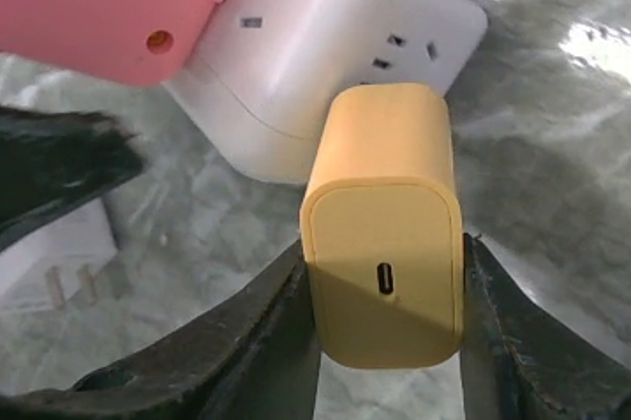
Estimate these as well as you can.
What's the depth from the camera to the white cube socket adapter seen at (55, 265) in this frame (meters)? roughly 0.256 m
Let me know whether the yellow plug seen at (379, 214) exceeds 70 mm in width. nope
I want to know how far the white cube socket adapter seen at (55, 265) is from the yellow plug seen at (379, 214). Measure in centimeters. roughly 19.1 cm
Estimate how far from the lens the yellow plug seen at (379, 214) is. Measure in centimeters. roughly 11.7 cm
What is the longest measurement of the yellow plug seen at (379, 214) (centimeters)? roughly 5.6 cm
